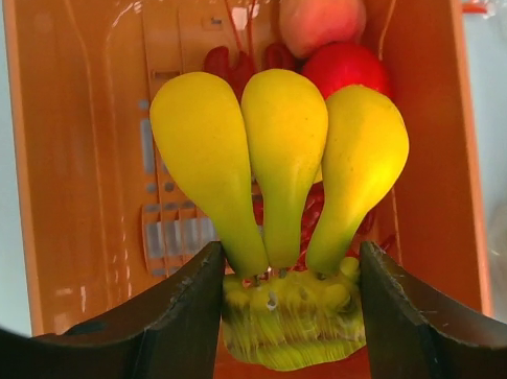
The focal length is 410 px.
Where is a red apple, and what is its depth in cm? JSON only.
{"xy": [346, 66], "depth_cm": 32.9}
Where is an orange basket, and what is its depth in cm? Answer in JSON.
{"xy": [87, 211], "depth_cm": 30.5}
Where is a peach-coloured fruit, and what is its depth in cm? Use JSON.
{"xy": [321, 10], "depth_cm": 34.0}
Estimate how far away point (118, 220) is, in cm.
35.9
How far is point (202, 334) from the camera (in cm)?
10.1
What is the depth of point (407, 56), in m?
0.326
